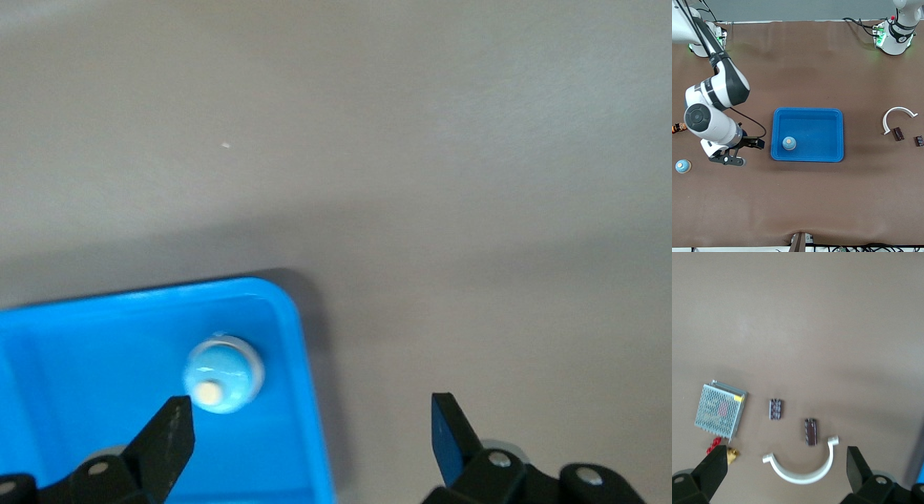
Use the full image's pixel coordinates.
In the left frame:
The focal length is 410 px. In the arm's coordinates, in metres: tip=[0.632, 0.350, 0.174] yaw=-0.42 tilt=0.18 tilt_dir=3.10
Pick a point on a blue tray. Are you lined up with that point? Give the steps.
Blue tray: pixel (306, 421)
Spot straight below the gripper: (358, 287)
Error right in the image ≈ -0.040 m
Error up in the image ≈ -0.105 m
Image right, in the arm's axes = (cos(yaw), sin(yaw)) = (cos(-0.42), sin(-0.42)) = (0.913, -0.408)
Image up, in the arm's axes = (-sin(yaw), cos(yaw)) = (0.408, 0.913)
Move = error right · image right + error up · image up = -0.040 · (0.913, -0.408) + (-0.105) · (0.408, 0.913) = (-0.079, -0.080) m
New position = tip + move = (0.632, 0.350) + (-0.079, -0.080) = (0.553, 0.270) m
Distance to move = √((-0.079)² + (-0.080)²) = 0.112 m
Lined up (within 0.02 m)? 0.112 ≥ 0.02, so no
